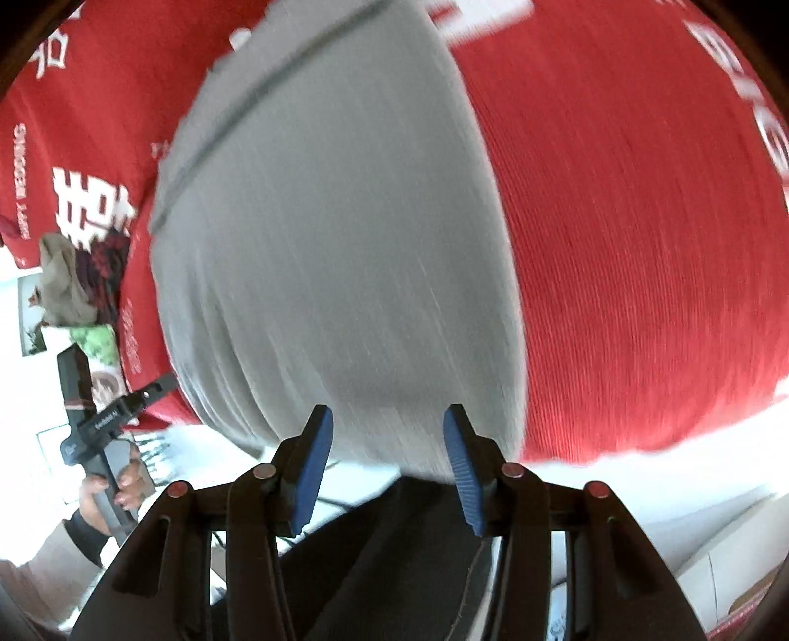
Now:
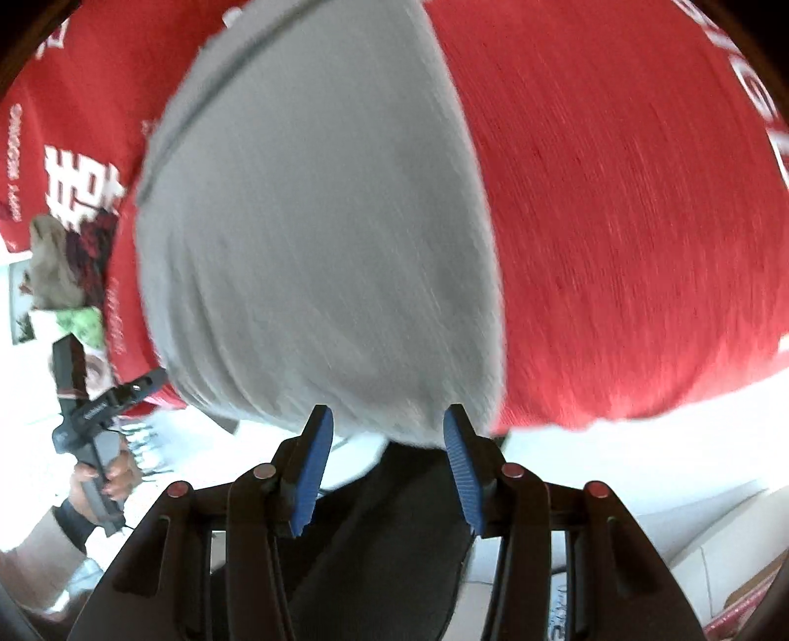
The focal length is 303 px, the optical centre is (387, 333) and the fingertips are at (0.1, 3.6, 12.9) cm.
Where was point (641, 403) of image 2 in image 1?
[646, 440]
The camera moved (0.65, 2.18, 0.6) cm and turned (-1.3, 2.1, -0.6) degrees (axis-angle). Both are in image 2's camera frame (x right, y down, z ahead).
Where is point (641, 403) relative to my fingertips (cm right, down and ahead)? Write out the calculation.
Same point in image 1: (646, 440)
Lens distortion: too large to triangulate
Depth ≈ 11.0 cm
Right of the camera ≈ 13.0 cm
Down from the camera ≈ 3.6 cm
Offset = (right, down, depth) - fingertips = (13.0, 3.6, 11.0) - (0.1, 3.6, 12.9) = (12.9, 0.0, -1.9) cm
Between the fingers? no
